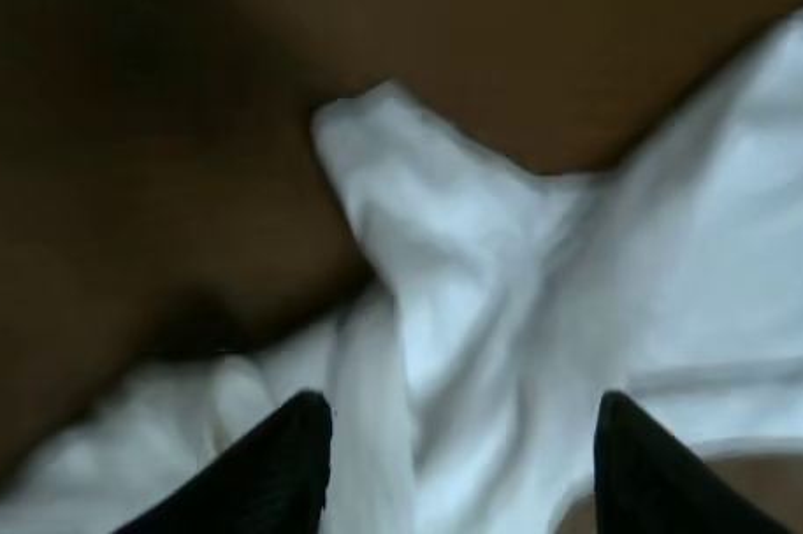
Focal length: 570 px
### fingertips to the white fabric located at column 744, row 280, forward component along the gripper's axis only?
0.229 m

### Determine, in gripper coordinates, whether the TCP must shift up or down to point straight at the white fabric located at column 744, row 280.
down

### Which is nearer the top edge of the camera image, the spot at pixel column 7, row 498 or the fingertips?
the fingertips

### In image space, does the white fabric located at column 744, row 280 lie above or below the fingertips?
above

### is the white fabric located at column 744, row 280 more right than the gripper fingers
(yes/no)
yes

